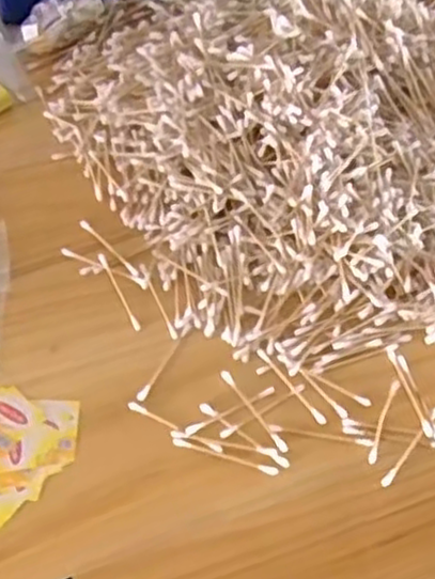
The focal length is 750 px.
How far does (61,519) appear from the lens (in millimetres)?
481

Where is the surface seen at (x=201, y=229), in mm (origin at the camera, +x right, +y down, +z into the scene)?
(-13, -47, 604)

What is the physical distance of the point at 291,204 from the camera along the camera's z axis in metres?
0.599

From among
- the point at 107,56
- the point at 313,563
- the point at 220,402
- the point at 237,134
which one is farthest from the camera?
the point at 107,56

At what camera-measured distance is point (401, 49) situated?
681 millimetres

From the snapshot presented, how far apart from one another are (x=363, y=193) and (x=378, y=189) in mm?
12

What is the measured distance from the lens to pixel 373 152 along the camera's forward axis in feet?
2.083

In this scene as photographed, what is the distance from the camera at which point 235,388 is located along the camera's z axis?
54.1cm

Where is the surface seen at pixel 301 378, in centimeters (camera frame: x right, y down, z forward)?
(6.1, 6.5, 54.9)

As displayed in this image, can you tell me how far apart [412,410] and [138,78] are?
359mm

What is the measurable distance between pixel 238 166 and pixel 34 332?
21.4cm

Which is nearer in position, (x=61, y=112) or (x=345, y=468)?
(x=345, y=468)

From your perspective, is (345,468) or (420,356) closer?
(345,468)

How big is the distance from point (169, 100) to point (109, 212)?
0.346 feet

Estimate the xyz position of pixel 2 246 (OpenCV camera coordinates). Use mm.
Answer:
(-173, -35, 602)

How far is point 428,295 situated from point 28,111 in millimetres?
384

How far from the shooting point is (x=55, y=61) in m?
0.718

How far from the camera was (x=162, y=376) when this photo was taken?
0.546 meters

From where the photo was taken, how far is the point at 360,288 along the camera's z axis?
57.7 cm

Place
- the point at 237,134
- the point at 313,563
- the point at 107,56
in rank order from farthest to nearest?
the point at 107,56
the point at 237,134
the point at 313,563

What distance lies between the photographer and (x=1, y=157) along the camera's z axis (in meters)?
0.654

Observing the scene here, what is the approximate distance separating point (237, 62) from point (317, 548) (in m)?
0.390

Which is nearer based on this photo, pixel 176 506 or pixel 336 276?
pixel 176 506
